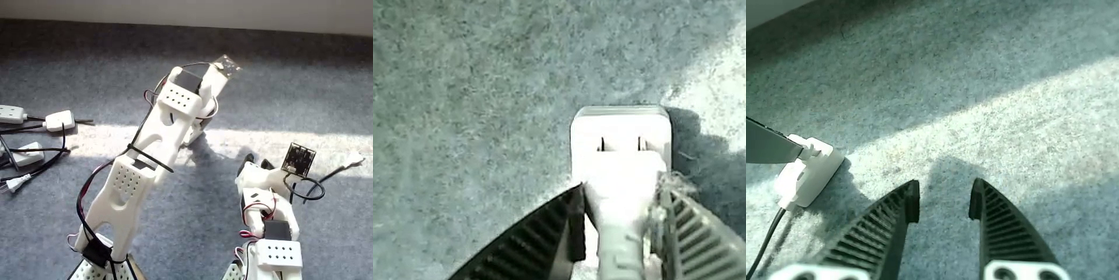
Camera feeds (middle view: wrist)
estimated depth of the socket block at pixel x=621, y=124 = 13 cm
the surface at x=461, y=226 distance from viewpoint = 16 cm
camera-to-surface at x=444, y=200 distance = 15 cm
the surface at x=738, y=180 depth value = 13 cm
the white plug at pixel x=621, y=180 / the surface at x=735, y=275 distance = 4 cm
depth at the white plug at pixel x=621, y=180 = 13 cm
